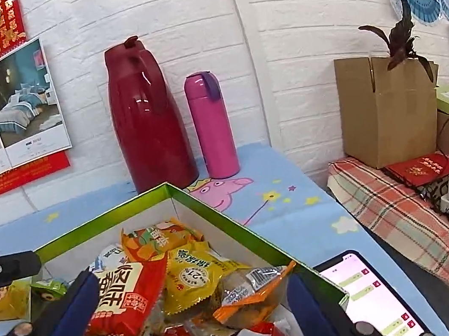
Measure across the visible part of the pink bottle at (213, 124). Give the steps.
True size ≈ 6.1 cm
Edge pixels: (195, 130), (228, 121)
Size in the image = √((228 - 195)² + (130 - 121)²) = 34 px
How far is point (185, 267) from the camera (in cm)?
21.8
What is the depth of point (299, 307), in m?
0.091
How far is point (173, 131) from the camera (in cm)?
46.9
